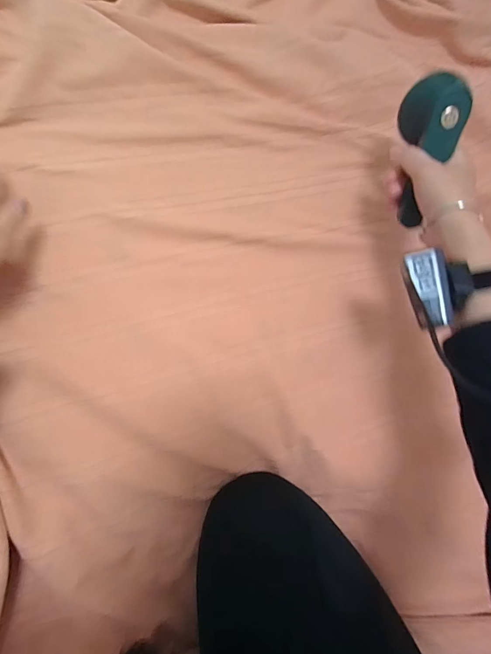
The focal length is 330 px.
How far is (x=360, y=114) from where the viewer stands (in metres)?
0.449

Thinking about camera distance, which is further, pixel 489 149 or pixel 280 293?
pixel 489 149

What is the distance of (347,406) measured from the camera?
40.7cm

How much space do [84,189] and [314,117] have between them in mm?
305

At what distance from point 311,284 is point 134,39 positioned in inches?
13.74

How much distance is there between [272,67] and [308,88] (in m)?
0.053

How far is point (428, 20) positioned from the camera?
0.478 metres

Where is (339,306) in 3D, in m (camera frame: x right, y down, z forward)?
(0.117, -0.025, 0.416)

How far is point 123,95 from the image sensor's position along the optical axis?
15.25 inches

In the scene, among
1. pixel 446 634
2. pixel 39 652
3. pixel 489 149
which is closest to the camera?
pixel 39 652

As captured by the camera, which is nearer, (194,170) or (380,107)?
(194,170)

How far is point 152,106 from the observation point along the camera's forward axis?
391mm

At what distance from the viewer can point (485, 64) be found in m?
0.491

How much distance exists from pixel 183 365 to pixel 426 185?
0.315 metres

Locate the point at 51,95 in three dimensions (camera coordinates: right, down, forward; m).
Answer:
(-0.219, -0.261, 0.375)

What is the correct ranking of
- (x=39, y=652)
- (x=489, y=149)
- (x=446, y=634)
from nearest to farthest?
(x=39, y=652) < (x=446, y=634) < (x=489, y=149)

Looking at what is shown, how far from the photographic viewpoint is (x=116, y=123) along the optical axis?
38.5 cm

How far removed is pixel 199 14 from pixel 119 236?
0.991 feet

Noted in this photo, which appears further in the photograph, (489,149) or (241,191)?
(489,149)

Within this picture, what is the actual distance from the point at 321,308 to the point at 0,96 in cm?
43.3

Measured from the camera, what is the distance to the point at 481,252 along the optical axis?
0.288m

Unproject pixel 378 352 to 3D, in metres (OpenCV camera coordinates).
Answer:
(0.165, 0.032, 0.414)

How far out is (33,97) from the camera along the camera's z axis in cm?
37.2
